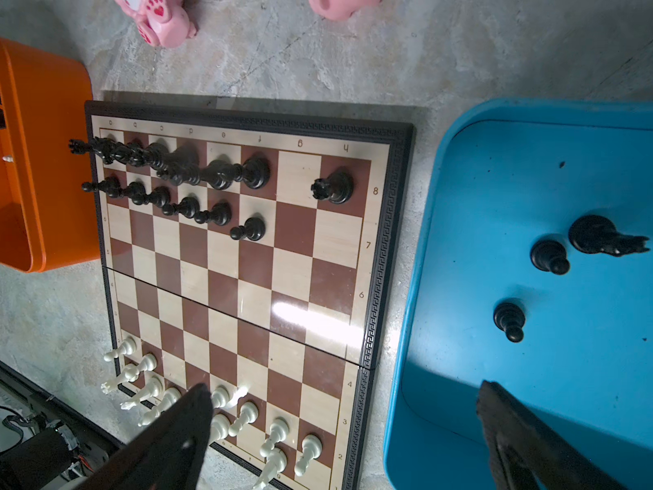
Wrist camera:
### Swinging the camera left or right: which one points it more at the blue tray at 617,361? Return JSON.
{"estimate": "right"}

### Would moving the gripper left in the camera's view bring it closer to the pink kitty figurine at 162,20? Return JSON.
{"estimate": "yes"}

